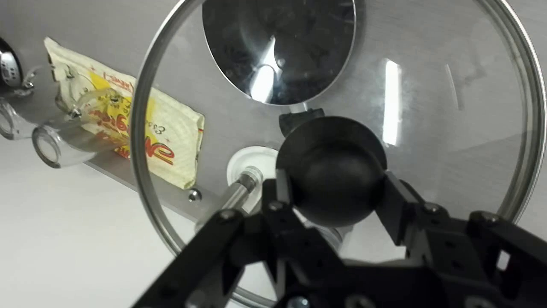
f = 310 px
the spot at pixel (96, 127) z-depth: 85.5 cm
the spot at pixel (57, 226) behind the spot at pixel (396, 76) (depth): 26.6 cm
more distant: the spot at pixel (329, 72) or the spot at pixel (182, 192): the spot at pixel (182, 192)
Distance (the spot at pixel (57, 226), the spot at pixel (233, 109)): 53.9 cm
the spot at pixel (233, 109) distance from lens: 70.9 cm
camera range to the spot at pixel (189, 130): 80.5 cm
